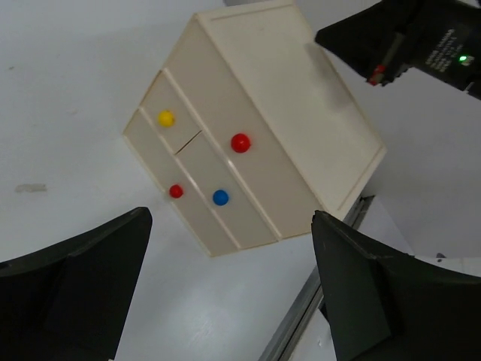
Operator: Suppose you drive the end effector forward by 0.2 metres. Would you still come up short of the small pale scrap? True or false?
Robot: False.
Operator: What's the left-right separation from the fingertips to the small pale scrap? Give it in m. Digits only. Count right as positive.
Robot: -0.238
